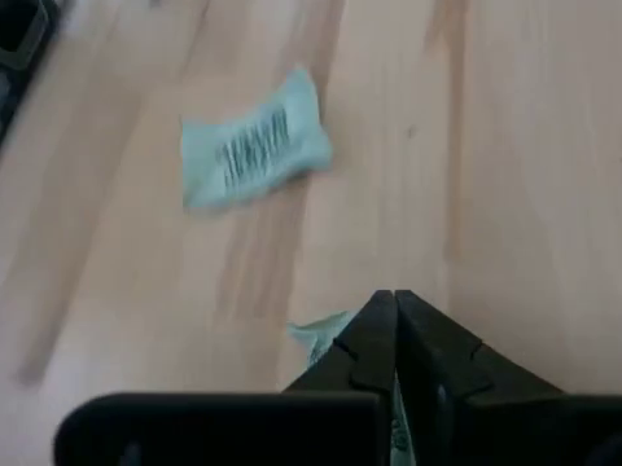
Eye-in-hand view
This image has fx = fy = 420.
- Of the point at (115,319) and the point at (573,333), which is a longer way from the camera?
- The point at (115,319).
- Estimate depth: the point at (465,187).
- 11.7 centimetres.
- Say which is nearer to the lens: the point at (499,154) or the point at (8,348).
- The point at (499,154).
- The point at (406,306) or the point at (262,140): which one is farther away from the camera?
- The point at (262,140).
- Tell me how far it is between the point at (115,319) and the point at (573,333).
- 14.7 centimetres.
